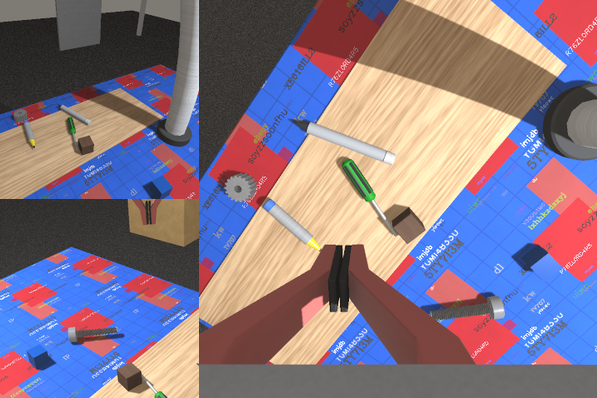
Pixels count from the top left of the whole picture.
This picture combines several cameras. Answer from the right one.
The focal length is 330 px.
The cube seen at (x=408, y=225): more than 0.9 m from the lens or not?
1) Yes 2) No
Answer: 2
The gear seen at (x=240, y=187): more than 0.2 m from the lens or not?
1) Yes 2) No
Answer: 1
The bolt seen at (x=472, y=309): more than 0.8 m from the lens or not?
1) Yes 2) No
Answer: 2
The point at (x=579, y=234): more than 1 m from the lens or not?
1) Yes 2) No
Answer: 2
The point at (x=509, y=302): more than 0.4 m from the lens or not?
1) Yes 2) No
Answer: 1
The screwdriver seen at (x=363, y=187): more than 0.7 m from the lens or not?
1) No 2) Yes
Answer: 1
